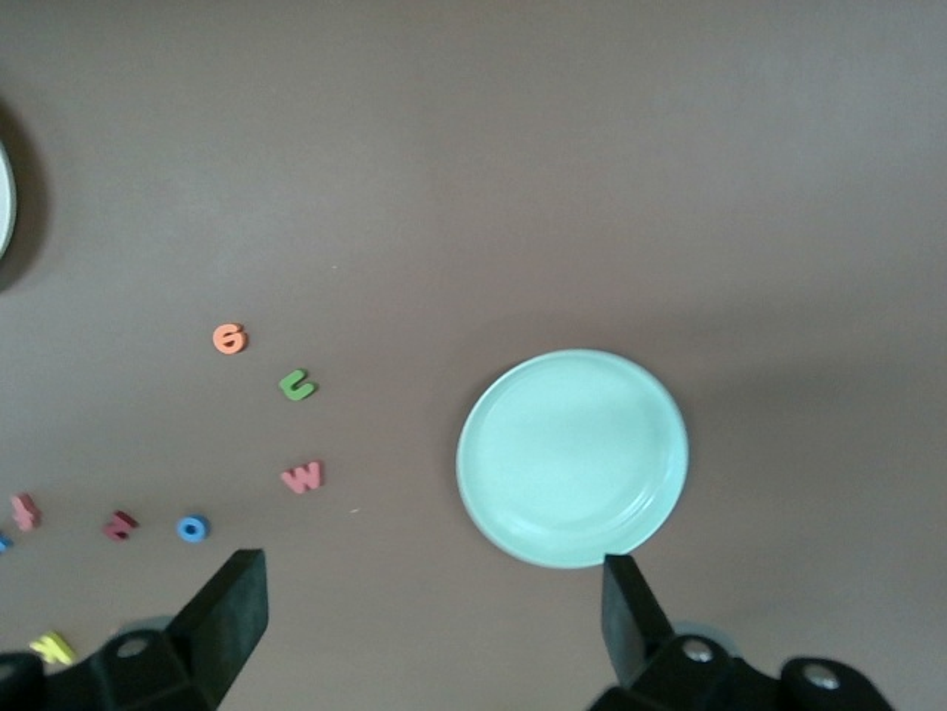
1. Which side of the fingers is the green plate at 573,458 on, and how far over?
10.0 centimeters right.
